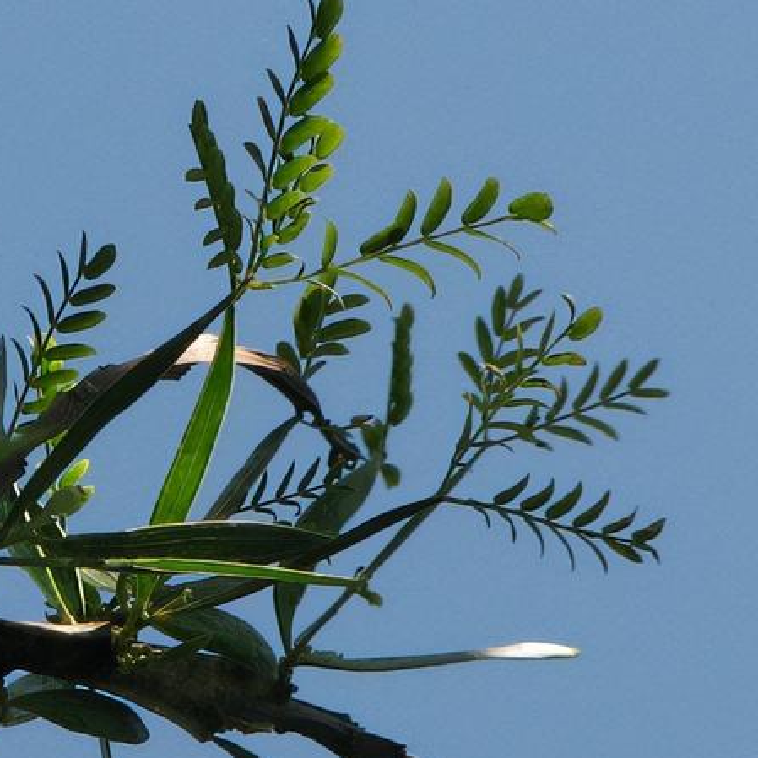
[request] Calculate the distance from the elongated flat leaf at column 189, row 541 to the green leaflet at column 439, row 659. Answer in m. Tell me briefly.
[reply] Estimated: 0.073 metres.
[request] the point at column 211, row 625 further than 1.4 metres from cam
[reply] no
[request] Tell me if the green leaflet at column 439, row 659 is beyond 1 metre from the camera.
[reply] no
[request] What's the depth to the elongated flat leaf at column 189, row 541, in m? Tell me briefly.
[reply] Maybe 0.656 metres.
[request] Find the distance between the point at column 113, row 701 and the camera. Answer in m. Tell me briefly.
[reply] 0.666 metres, roughly.
